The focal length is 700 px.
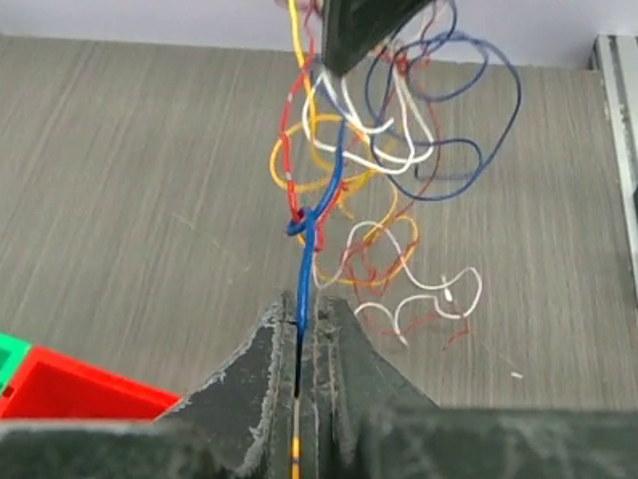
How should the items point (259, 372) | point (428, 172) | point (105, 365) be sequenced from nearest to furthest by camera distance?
point (259, 372)
point (105, 365)
point (428, 172)

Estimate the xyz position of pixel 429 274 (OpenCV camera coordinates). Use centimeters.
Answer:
(9.3, 2.9, 58.5)

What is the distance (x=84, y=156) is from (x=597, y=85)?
0.522 m

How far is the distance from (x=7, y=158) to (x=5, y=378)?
301mm

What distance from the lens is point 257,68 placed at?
0.743 m

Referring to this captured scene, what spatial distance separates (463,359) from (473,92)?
0.990 feet

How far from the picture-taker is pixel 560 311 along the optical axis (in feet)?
1.836

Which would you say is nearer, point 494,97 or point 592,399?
point 592,399

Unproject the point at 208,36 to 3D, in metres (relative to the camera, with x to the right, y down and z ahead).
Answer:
(-0.128, -0.235, 0.796)

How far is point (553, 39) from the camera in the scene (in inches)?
30.01

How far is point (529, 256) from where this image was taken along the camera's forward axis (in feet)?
1.938

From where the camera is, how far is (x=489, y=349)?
1.780 feet

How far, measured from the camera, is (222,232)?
620 millimetres

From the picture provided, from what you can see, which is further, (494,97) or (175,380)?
(494,97)

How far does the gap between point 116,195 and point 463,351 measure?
0.345 meters

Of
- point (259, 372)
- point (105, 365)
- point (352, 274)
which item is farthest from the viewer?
point (352, 274)

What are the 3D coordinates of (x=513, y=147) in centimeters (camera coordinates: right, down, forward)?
(18.6, -8.9, 66.3)

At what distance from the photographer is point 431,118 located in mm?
690

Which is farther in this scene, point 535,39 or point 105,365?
point 535,39

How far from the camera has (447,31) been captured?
0.768 m

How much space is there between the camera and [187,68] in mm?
748

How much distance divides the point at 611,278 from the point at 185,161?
0.398 m

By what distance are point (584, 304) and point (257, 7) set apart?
0.461 metres
